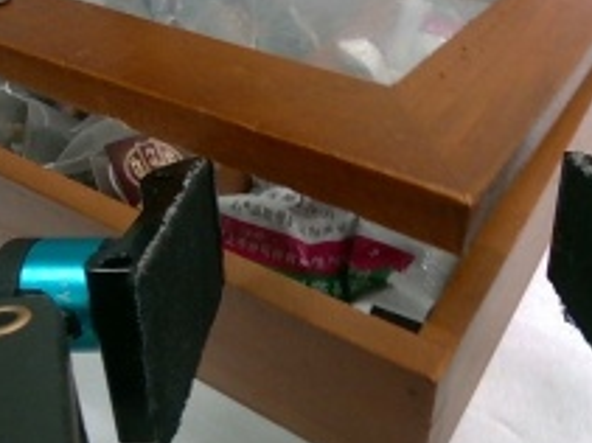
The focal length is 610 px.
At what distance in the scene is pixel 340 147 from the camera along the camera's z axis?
92 mm

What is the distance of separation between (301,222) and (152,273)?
5.2 centimetres

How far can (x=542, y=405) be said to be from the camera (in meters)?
0.14

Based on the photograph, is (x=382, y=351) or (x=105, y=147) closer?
(x=382, y=351)

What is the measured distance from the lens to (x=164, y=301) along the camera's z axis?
0.257 ft

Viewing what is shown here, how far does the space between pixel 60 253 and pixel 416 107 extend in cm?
5.9

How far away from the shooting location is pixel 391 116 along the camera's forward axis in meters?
0.10

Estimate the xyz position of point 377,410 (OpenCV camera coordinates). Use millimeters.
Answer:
(15, 35, 111)

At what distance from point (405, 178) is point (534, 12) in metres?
0.07

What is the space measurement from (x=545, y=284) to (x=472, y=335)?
7.2 centimetres

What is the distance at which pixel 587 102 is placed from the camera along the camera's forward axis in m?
0.13

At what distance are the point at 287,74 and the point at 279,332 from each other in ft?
0.15

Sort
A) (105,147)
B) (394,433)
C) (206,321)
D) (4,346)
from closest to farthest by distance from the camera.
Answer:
(4,346), (206,321), (394,433), (105,147)

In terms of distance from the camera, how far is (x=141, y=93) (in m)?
0.10

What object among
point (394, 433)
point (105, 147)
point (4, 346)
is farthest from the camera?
point (105, 147)

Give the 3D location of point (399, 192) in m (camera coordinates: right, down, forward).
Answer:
(0.015, -0.004, 0.088)

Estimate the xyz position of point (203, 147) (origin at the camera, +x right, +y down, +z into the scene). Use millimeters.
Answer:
(-16, -13, 105)

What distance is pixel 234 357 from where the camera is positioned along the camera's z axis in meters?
0.13

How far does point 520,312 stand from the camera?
16.0cm

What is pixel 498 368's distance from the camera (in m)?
0.15

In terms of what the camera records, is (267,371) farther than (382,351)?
Yes

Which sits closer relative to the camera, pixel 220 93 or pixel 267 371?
pixel 220 93

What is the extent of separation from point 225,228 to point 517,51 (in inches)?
2.71
